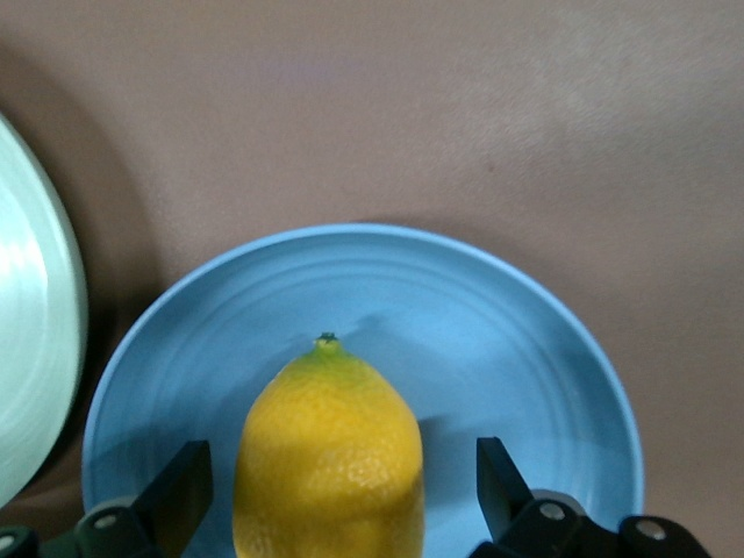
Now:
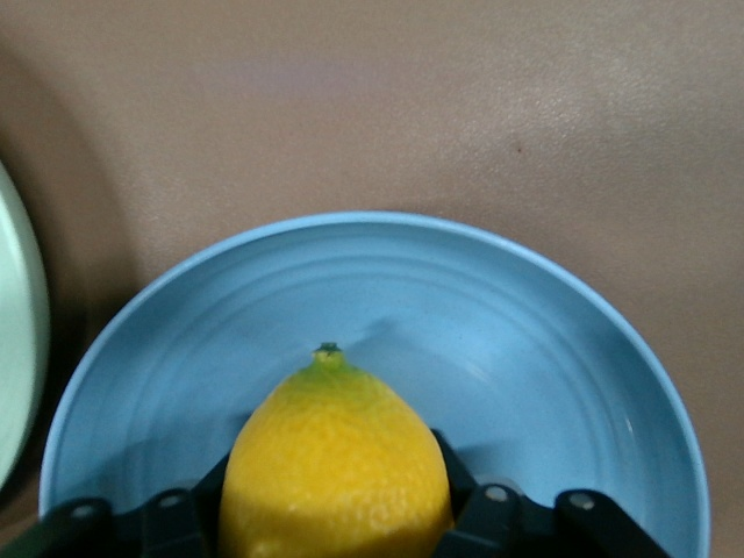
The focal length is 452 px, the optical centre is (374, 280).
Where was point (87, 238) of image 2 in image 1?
[118, 241]
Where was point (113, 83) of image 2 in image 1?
[142, 108]
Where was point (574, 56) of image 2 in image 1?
[538, 89]
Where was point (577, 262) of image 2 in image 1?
[540, 265]
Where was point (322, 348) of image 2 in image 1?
[322, 337]
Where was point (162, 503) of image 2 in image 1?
on the gripper
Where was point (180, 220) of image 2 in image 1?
[199, 226]
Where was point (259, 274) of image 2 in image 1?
[268, 274]
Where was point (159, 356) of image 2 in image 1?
[182, 343]
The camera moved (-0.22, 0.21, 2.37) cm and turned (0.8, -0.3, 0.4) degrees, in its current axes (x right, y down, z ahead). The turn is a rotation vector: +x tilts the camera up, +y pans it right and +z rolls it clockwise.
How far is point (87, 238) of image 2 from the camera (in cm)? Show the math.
In image 1: (118, 241)
Lens distortion: small
Without the rotation = (118, 241) rotated by (-0.8, 0.3, -0.4) degrees = (121, 249)
Disparity in x = 121 - 87 = 34 px
Pixels from centre = 121 - 374 = -253 px
Depth = (focal length * move right - pixels from centre * move ahead) / disparity = (452 * (-0.22) - (-253) * 2.37) / 34 = (-99.44 - (-599.61)) / 34 = 500.17 / 34 = 14.7 cm
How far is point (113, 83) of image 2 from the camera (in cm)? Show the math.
In image 1: (142, 108)
Lens distortion: small
Without the rotation = (142, 108) rotated by (-0.8, 0.3, -0.4) degrees = (145, 117)
Disparity in y = 117 - 83 = 34 px
Pixels from centre = 117 - 280 = -163 px
Depth = (focal length * move down - pixels from centre * move ahead) / disparity = (452 * 0.21 - (-163) * 2.37) / 34 = (94.92 - (-386.31)) / 34 = 481.23 / 34 = 14.2 cm
